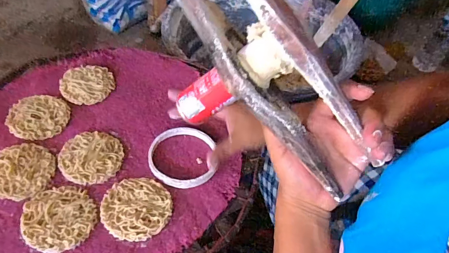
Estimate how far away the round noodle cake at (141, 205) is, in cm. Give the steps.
Edges: (99, 208), (173, 208)
Real span ≈ 8.3 cm
Span in pixels = 173 - 99 = 74 px
Focal length ≈ 340 px
Distance = focal length * real span / span in pixels = 340 * 8.3 / 74 = 38.1 cm
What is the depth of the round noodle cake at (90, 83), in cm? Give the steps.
Edges: (58, 85), (115, 85)
Real span ≈ 8.5 cm
Span in pixels = 115 - 58 = 57 px
Distance = focal length * real span / span in pixels = 340 * 8.5 / 57 = 50.7 cm
